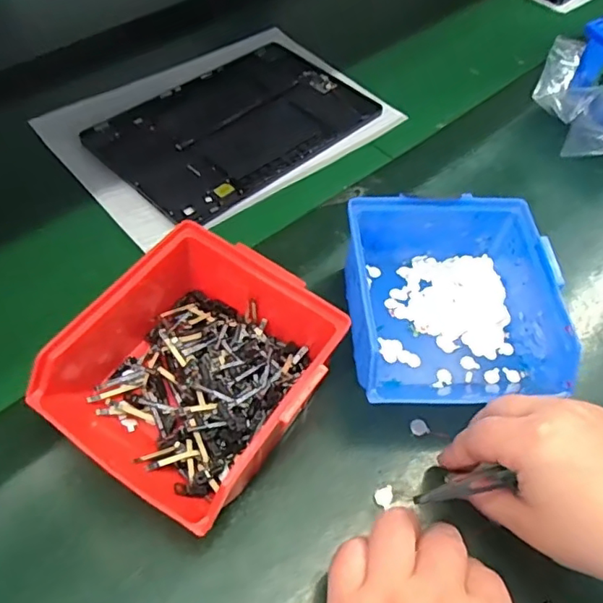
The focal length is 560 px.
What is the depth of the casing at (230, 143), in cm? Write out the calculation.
Endpoints: (81, 142), (379, 106)
Real size ≈ 27.2 cm
Size in pixels = √((379 − 81)² + (142 − 106)²) = 300 px
Depth = focal length × real size / size in pixels = 560 × 27.2 / 300 = 50.8 cm
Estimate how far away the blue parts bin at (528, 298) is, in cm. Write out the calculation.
Endpoints: (346, 298), (563, 300)
Real size ≈ 14.1 cm
Size in pixels = √((563 − 346)² + (300 − 298)²) = 217 px
Depth = focal length × real size / size in pixels = 560 × 14.1 / 217 = 36.4 cm
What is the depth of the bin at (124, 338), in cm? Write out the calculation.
Endpoints: (267, 258), (105, 471)
Real size ≈ 15.3 cm
Size in pixels = √((267 − 105)² + (471 − 258)²) = 268 px
Depth = focal length × real size / size in pixels = 560 × 15.3 / 268 = 32.0 cm
